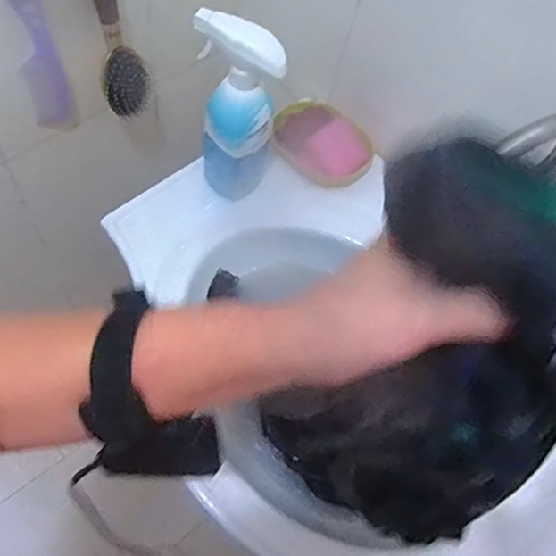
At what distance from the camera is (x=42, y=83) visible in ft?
2.09

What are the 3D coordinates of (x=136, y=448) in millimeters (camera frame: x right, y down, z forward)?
(-82, 98, 312)

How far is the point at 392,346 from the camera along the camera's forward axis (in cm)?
24.8

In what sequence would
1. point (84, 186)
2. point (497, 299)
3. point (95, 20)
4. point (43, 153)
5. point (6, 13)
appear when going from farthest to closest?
1. point (84, 186)
2. point (43, 153)
3. point (95, 20)
4. point (6, 13)
5. point (497, 299)

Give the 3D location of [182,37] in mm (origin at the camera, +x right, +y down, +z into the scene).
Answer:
(-135, -335, 743)

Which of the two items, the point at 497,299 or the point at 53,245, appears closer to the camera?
the point at 497,299

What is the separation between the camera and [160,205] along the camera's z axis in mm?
676

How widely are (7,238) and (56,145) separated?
0.18 m

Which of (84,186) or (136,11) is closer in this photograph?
(136,11)

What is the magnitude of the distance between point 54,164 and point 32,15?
0.825 ft

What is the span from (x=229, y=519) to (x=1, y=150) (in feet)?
1.74

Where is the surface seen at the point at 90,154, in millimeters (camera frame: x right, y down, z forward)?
(-289, -189, 804)

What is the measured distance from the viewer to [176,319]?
0.27 m

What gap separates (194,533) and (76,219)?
749 mm

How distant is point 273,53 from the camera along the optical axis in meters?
0.51

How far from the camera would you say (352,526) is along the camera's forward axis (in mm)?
595

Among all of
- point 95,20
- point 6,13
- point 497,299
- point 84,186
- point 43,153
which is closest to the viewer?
point 497,299

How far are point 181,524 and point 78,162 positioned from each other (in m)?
0.83

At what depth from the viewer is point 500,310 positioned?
0.789 feet

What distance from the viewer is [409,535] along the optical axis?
0.44 m

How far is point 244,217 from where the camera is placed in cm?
70.3

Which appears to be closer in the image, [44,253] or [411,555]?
[411,555]

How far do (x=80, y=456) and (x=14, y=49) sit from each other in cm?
95.1
